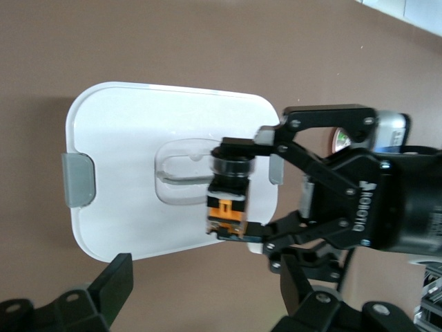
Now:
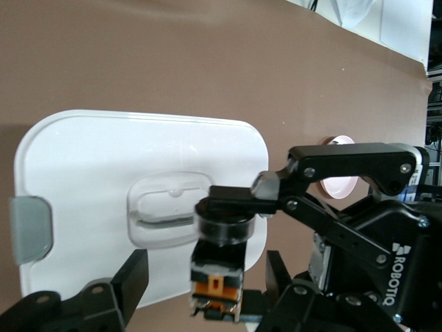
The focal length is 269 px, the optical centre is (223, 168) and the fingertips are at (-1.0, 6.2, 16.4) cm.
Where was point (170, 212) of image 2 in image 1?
[191, 174]
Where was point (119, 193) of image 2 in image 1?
[148, 155]
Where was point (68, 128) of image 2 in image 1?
[107, 98]
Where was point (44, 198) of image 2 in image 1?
[89, 156]
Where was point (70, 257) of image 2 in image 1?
[109, 205]
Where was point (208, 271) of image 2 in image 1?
[219, 196]
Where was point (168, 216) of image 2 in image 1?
[189, 177]
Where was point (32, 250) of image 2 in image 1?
[80, 197]
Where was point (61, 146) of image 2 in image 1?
[102, 113]
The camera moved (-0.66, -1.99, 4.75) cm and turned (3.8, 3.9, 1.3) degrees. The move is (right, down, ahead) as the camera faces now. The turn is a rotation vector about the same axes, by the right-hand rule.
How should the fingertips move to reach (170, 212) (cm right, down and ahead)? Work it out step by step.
Match in image 1: (191, 174)
Lens distortion: small
With the camera's turn undone = (191, 174) rotated by (-3.8, -3.9, -1.3) degrees = (172, 193)
Parallax in y = 193 - 212 = -19 px
Pixels from centre = 193 - 168 = 25 px
Depth = (focal length * move down - pixels from centre * move ahead) / parallax = (269 * (-1.99) - 25 * 4.75) / (-19) = (-535.31 - 118.75) / (-19) = -654.06 / (-19) = 34.4 cm
Right of the camera = (x - centre x) * depth / focal length = (170 - 223) * 34.4 / 269 = -6.8 cm
Down from the camera = (y - centre y) * depth / focal length = (212 - 168) * 34.4 / 269 = 5.6 cm
Offset = (right, down, depth) - fingertips = (-6.8, 5.6, 34.4) - (-1.0, 6.2, 16.4) = (-5.8, -0.6, 18.0) cm
If I closed now, would that point be between the fingertips? no
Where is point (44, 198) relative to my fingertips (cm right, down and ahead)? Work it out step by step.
Match in image 1: (89, 156)
Lens distortion: small
With the camera's turn undone = (89, 156) rotated by (-3.8, -3.9, -1.3) degrees = (65, 177)
Parallax in x = 65 - 44 = 21 px
Pixels from centre = 65 - 223 = -158 px
Depth = (focal length * move right - pixels from centre * move ahead) / parallax = (269 * (-0.66) - (-158) * 4.75) / 21 = (-177.54 - (-750.5)) / 21 = 572.96 / 21 = 27.3 cm
Right of the camera ≈ -18.4 cm
Down from the camera ≈ 3.1 cm
Offset = (right, down, depth) - fingertips = (-18.4, 3.1, 27.3) - (-1.0, 6.2, 16.4) = (-17.4, -3.1, 10.9) cm
If I closed now, would that point be between the fingertips? no
